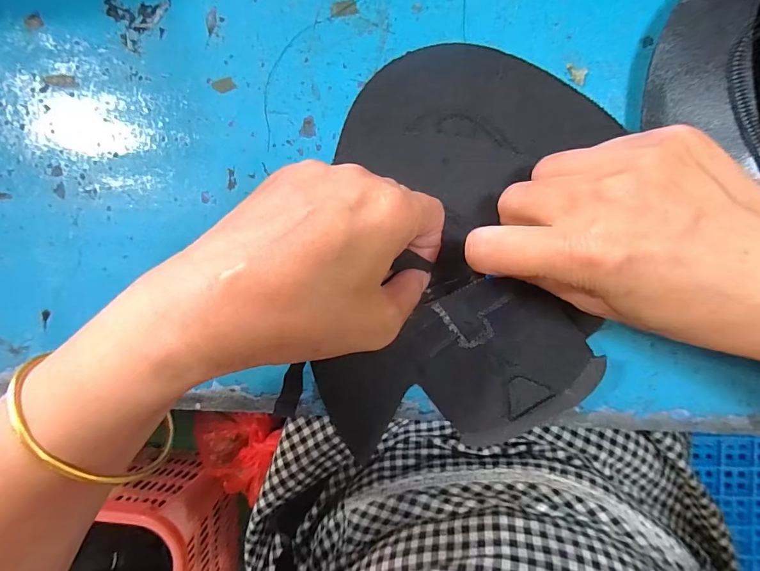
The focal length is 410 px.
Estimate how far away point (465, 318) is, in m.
0.212
